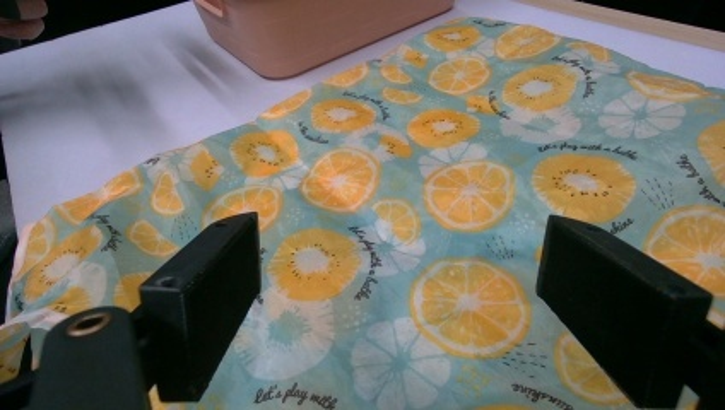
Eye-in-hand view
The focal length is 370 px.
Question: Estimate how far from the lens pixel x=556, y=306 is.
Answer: 9.3 cm

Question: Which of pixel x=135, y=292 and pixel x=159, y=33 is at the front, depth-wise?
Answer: Pixel x=135, y=292

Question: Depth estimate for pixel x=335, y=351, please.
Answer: 16.3 cm

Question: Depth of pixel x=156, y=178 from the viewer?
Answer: 24.1 cm

